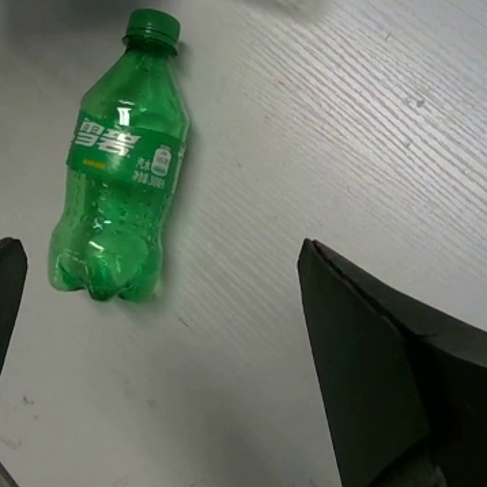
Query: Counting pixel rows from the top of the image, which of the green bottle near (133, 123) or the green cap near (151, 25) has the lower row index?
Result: the green cap
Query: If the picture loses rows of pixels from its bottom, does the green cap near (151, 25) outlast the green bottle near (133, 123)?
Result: yes
